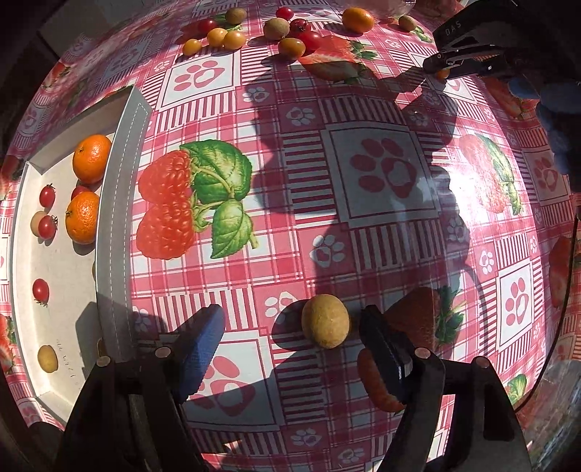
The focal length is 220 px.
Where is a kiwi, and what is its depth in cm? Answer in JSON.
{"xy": [326, 320], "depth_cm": 10.1}
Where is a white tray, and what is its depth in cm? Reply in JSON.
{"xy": [109, 232], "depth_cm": 10.1}
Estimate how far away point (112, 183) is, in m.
0.10
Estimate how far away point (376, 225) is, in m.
0.13
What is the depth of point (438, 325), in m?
0.12
